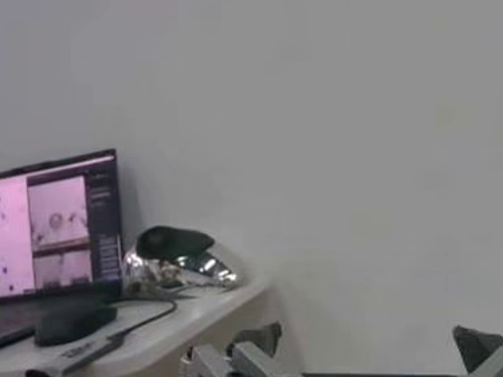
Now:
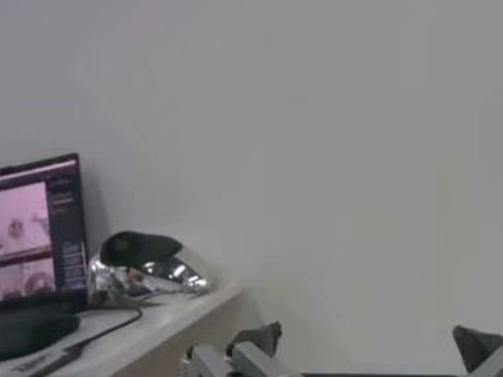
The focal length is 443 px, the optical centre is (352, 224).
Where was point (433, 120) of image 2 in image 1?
[463, 121]
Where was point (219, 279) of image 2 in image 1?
[248, 274]
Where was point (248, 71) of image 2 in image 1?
[281, 71]
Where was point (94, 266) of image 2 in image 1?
[129, 258]
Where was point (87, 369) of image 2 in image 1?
[129, 357]
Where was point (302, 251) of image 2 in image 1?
[329, 249]
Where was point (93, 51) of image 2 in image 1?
[131, 50]
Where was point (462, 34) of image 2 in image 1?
[493, 36]
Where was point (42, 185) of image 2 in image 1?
[81, 179]
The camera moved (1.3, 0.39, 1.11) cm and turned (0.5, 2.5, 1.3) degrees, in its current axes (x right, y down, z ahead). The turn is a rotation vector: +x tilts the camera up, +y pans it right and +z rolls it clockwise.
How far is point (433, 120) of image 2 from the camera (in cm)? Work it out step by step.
Match in image 1: (463, 121)
Lens distortion: small
Corrected for the turn = (463, 121) rotated by (-0.5, -2.5, -1.3) degrees = (440, 124)
Parallax in x = 440 - 433 = 7 px, too small to triangulate
Depth by eye ~ 66.6 cm
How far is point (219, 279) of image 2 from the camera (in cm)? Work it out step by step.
Match in image 1: (248, 274)
Lens distortion: small
Corrected for the turn = (248, 274) rotated by (-0.5, -2.5, -1.3) degrees = (228, 281)
Parallax in x = 228 - 219 = 9 px, too small to triangulate
Depth by eye ~ 73.7 cm
